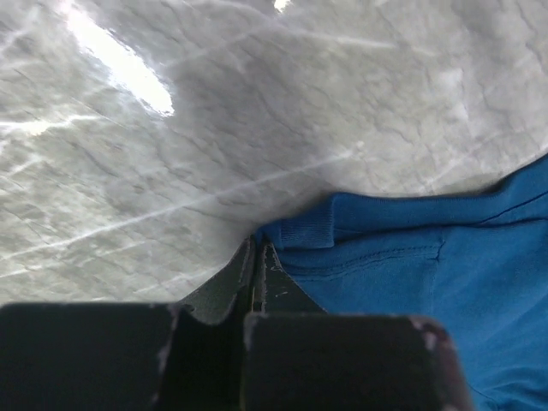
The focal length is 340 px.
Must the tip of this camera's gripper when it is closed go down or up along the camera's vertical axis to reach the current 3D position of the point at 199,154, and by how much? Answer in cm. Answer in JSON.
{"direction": "up", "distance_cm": 3.8}

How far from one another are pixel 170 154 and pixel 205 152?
1.3 centimetres

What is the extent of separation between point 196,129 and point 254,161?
0.025 metres

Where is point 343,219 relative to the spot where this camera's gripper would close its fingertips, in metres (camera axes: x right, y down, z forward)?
(0.038, -0.012, 0.000)

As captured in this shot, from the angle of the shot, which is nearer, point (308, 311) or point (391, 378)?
point (391, 378)

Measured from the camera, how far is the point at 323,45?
11.0 cm

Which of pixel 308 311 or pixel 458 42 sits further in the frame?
pixel 458 42

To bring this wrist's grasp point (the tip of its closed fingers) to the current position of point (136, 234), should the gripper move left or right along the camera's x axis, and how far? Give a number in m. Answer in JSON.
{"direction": "left", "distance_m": 0.052}

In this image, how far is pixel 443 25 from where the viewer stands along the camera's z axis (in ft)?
0.363

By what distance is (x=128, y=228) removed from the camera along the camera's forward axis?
0.140 metres

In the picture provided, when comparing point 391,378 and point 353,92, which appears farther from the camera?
point 353,92

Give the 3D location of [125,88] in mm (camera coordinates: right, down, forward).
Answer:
(-49, -40, 110)

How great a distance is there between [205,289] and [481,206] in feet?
0.432

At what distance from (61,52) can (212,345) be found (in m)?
0.104

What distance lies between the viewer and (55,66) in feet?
0.342

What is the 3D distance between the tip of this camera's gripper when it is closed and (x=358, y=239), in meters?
0.046

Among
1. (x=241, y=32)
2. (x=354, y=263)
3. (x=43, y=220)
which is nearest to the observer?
(x=241, y=32)

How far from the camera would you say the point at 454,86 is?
0.123 metres

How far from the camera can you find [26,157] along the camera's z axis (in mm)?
119

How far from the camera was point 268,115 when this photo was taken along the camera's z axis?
121mm

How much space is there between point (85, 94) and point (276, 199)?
7.9 cm

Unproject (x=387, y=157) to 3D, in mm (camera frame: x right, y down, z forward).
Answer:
(46, -20, 135)

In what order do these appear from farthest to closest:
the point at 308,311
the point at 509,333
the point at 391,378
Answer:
the point at 509,333, the point at 308,311, the point at 391,378

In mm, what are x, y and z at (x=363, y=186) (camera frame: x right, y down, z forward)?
(38, -9, 142)

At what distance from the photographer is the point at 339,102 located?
0.397ft

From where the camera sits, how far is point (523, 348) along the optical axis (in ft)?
0.715
